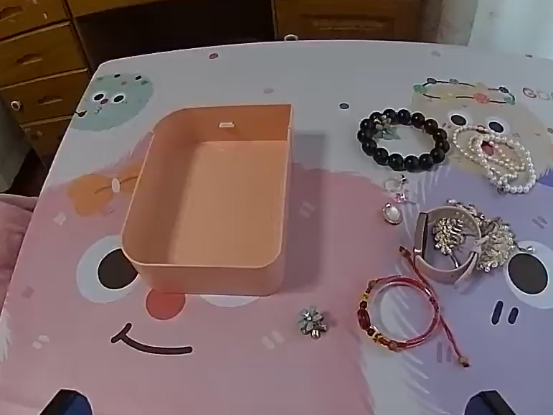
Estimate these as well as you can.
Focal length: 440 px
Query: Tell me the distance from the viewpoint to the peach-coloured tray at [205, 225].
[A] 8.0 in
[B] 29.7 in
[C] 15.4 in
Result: [C]
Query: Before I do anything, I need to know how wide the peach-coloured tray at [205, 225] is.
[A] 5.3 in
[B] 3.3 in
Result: [A]
